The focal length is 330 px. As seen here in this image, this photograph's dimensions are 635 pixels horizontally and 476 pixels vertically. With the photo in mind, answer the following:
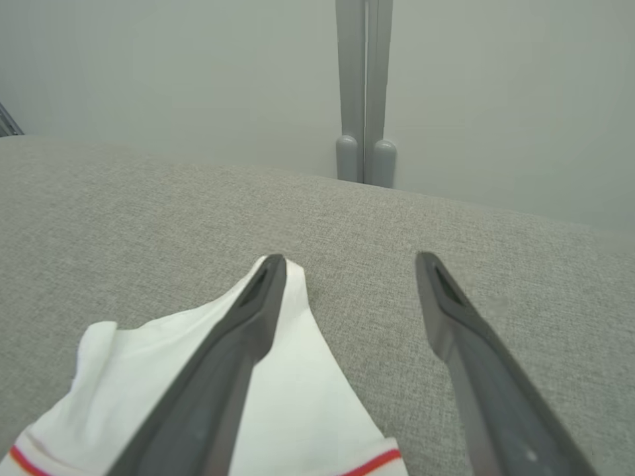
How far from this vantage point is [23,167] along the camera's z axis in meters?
0.347

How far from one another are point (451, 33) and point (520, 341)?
14.53 inches

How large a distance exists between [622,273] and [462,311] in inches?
7.82

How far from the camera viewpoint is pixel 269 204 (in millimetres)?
268

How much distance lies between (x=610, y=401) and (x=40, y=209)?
16.46 inches

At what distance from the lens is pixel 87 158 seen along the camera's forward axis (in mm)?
350

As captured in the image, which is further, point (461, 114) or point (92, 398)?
point (461, 114)

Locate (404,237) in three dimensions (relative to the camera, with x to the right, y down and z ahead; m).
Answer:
(0.063, 0.000, 0.231)

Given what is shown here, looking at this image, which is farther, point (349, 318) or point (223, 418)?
point (349, 318)

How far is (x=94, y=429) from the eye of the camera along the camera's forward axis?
154mm

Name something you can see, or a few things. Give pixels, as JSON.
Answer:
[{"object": "grey post", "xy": [352, 86]}]

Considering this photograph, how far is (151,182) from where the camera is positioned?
30.6cm

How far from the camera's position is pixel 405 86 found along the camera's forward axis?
437 millimetres

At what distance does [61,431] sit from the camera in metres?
0.155

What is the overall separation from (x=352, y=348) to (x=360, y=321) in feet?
0.055

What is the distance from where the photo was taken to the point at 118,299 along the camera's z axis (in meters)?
0.209

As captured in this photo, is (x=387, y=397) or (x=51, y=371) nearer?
(x=387, y=397)

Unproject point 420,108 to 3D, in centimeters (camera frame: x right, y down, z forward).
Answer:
(14.8, -18.5, 45.6)
